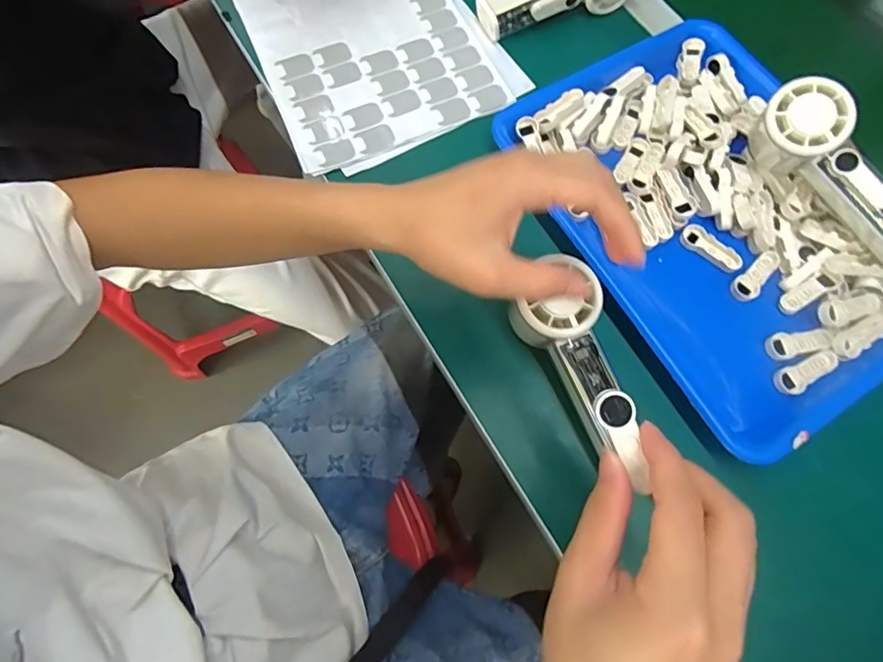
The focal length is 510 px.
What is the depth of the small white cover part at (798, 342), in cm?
38.2
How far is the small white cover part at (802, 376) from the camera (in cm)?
37.5
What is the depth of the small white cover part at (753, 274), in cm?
40.2
